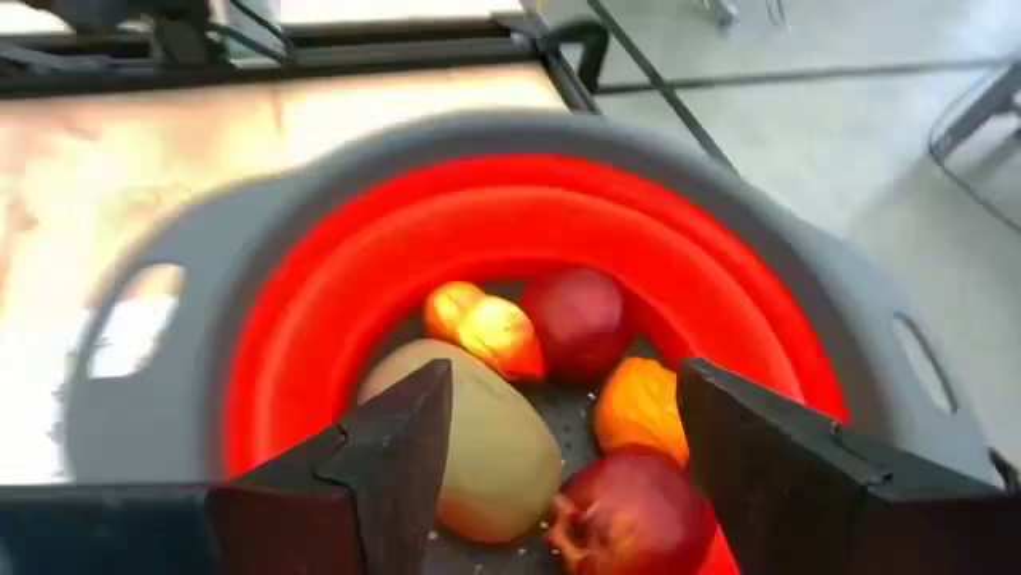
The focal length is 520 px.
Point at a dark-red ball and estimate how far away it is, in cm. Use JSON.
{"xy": [571, 301], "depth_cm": 19.5}
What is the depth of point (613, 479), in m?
0.162
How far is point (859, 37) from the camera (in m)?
2.727
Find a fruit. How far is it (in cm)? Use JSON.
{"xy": [632, 527], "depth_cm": 15.3}
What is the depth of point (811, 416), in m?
0.076
